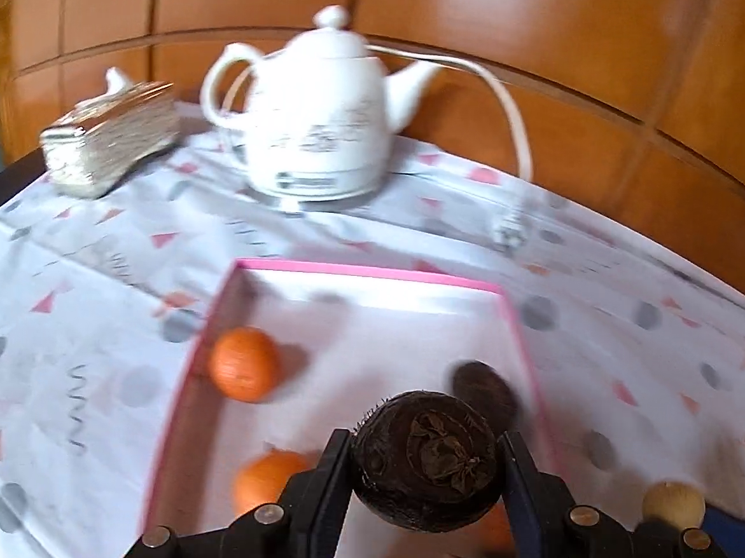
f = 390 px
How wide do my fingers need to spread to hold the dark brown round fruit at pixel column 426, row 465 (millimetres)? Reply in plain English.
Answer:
About 42mm, judging by the image.
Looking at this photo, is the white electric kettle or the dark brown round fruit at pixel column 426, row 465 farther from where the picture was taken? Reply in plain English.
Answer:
the white electric kettle
